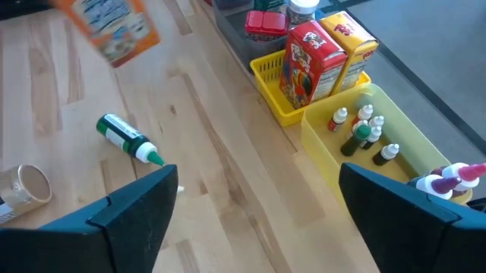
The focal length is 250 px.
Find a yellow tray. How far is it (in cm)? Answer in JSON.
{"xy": [419, 158], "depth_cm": 32.3}
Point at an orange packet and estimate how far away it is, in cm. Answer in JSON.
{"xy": [115, 23], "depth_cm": 26.3}
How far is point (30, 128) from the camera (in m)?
0.390
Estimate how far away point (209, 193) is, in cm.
34.2
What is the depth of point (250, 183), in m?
0.349
